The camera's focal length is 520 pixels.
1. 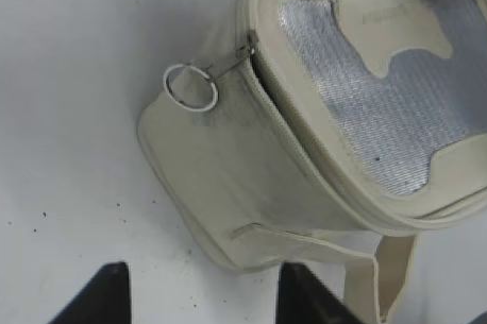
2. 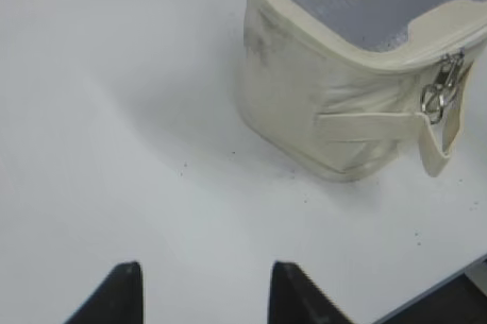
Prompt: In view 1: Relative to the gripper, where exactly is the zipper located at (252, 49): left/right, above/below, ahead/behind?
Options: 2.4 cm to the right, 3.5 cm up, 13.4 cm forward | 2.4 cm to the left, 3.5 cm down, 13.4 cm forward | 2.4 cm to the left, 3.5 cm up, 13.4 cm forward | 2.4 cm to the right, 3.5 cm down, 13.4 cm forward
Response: 2.4 cm to the right, 3.5 cm up, 13.4 cm forward

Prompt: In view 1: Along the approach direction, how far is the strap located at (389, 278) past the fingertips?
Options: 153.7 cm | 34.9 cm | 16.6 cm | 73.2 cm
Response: 16.6 cm

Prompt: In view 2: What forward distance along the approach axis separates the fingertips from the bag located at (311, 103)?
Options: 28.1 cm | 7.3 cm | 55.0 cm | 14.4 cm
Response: 28.1 cm

